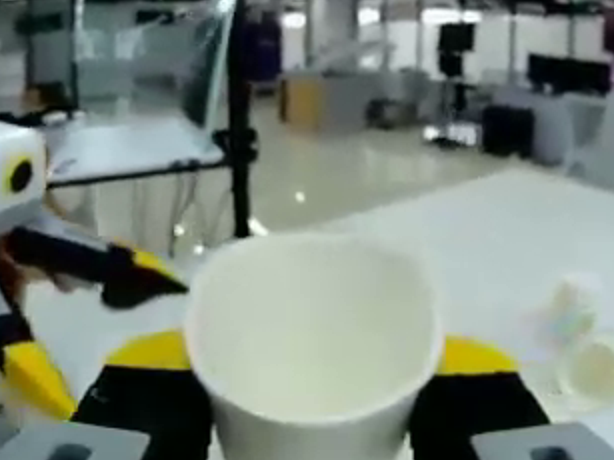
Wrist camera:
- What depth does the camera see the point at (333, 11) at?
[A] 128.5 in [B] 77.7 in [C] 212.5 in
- C
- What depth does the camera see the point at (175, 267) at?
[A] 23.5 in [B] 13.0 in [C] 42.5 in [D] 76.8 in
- A
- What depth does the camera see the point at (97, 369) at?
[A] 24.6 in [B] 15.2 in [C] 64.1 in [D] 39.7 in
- B
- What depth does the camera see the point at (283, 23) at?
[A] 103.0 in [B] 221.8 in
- B
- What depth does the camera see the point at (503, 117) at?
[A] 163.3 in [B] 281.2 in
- A
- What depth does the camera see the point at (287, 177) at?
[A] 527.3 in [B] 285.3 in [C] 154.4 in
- C
